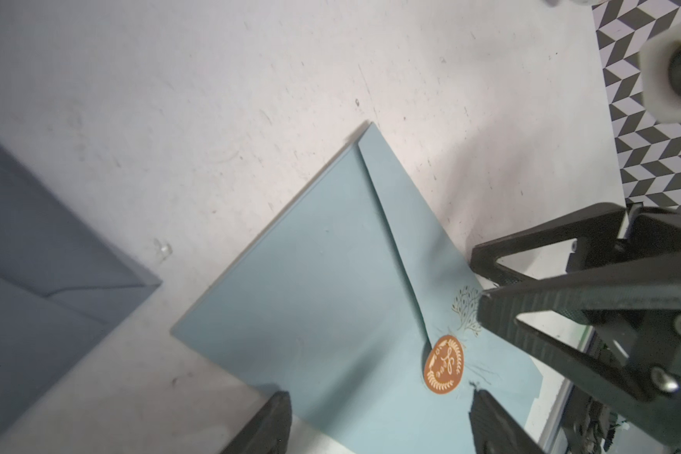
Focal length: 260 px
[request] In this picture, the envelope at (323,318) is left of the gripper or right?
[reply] left
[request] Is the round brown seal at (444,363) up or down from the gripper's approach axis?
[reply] down
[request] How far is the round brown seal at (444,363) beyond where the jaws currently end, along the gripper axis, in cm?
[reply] approximately 4.2cm
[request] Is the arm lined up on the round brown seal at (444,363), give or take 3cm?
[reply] no
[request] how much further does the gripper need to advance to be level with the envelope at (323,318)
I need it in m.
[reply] approximately 0.024m
